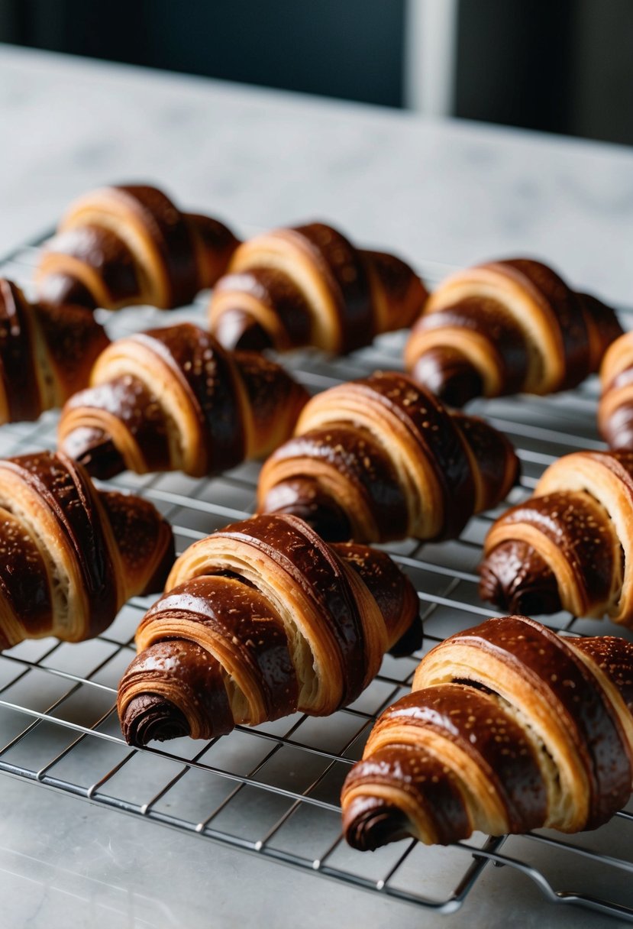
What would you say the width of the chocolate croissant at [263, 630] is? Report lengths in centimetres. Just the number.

7.4

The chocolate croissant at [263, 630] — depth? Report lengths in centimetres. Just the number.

76.9

